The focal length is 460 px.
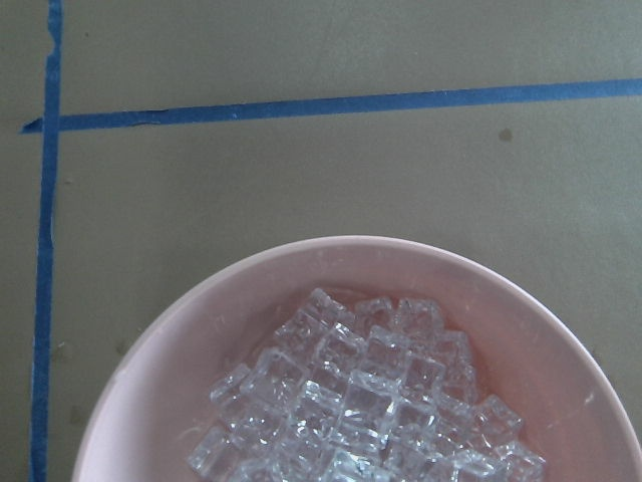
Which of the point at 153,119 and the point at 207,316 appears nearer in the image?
the point at 207,316

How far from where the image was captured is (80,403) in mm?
265

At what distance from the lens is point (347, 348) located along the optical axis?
220mm

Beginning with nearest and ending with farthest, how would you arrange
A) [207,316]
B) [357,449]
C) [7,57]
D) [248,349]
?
[207,316] → [357,449] → [248,349] → [7,57]

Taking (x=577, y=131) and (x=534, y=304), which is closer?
(x=534, y=304)

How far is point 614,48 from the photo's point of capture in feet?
0.925

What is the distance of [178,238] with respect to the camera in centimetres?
27.6

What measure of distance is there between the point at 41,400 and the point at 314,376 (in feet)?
0.547

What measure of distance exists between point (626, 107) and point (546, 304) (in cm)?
12.9

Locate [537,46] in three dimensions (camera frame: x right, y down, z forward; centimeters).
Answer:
(13.2, -11.8, 28.4)

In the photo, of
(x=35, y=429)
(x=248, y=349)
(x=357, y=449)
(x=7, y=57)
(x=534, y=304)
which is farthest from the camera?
(x=7, y=57)

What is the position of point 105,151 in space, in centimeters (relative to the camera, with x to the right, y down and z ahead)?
(-13.2, -5.4, 28.4)

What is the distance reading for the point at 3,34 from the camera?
0.971ft

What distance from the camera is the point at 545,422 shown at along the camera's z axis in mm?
203

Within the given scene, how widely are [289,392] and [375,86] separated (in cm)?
18.4

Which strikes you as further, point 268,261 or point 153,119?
point 153,119

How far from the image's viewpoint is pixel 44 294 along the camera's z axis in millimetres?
274

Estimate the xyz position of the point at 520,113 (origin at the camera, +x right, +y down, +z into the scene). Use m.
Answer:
(0.119, -0.075, 0.279)

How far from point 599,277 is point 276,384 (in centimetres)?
19.2

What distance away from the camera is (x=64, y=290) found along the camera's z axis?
0.274m

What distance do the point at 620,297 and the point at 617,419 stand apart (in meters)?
0.127

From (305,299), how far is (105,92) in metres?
0.186

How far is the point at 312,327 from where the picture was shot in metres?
0.224
